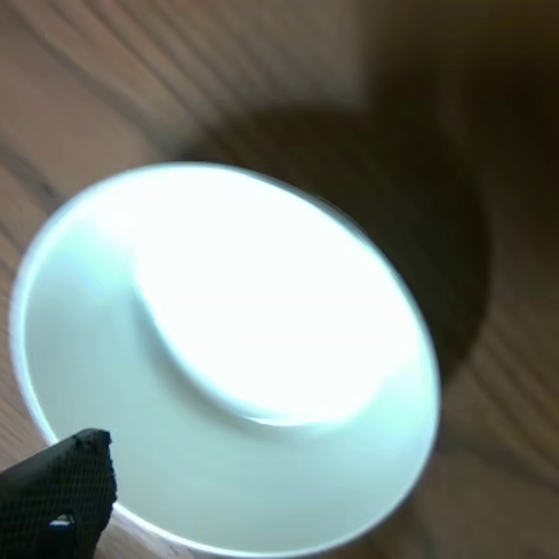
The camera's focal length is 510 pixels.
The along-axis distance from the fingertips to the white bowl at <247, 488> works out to five centimetres.
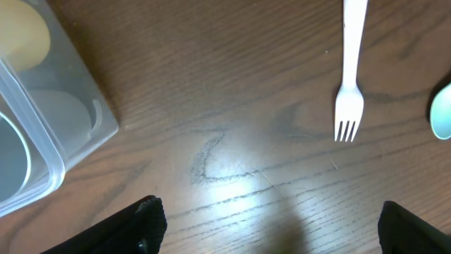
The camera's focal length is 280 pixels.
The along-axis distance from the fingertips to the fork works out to sixteen centimetres.
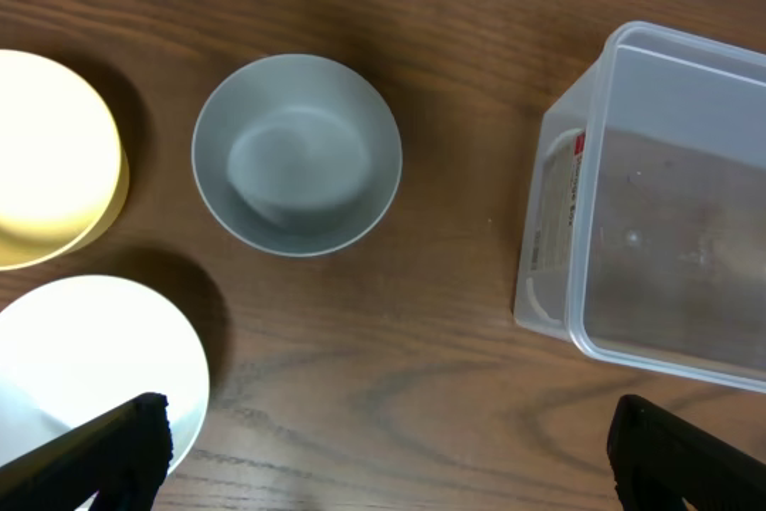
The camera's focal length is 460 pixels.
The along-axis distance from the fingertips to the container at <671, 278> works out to twenty-three centimetres.
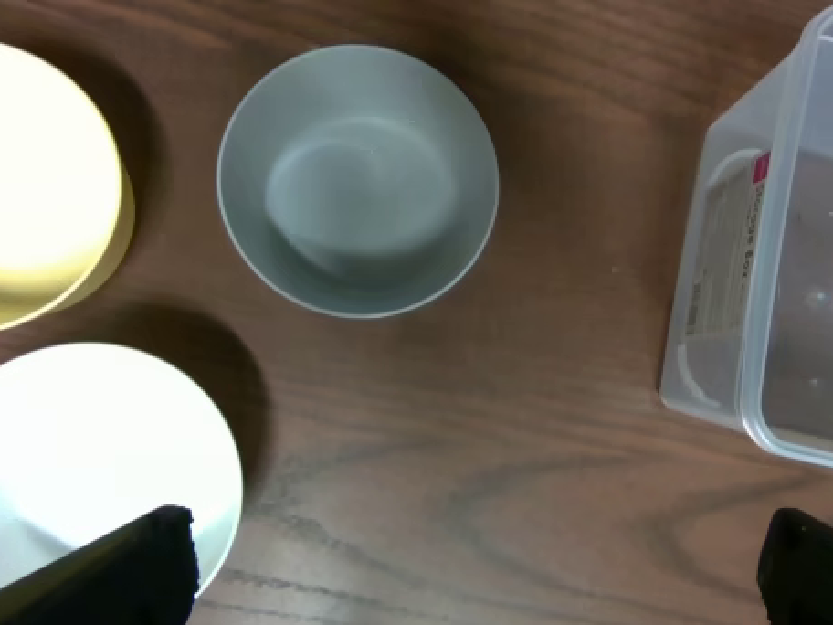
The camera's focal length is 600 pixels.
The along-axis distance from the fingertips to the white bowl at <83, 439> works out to fifteen centimetres.
